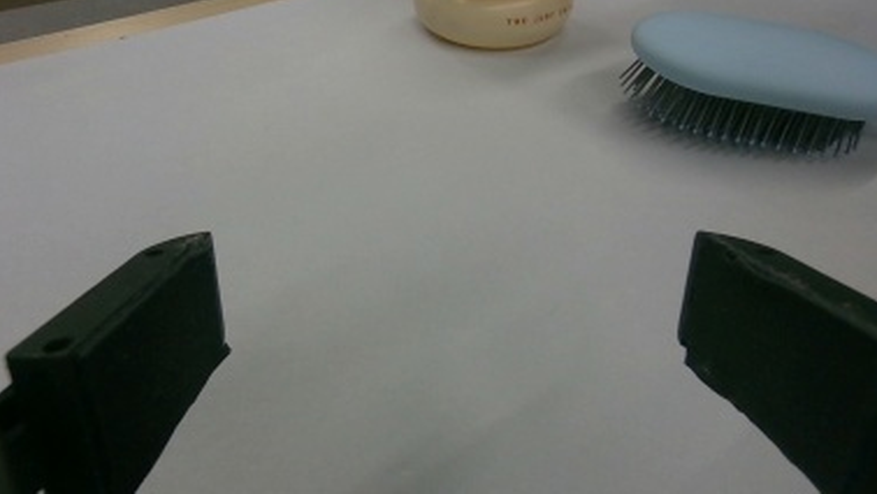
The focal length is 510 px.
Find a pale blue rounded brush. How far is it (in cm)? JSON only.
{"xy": [750, 82], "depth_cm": 21.8}
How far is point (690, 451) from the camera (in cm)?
14.0
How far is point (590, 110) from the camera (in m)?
0.269
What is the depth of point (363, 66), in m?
0.306
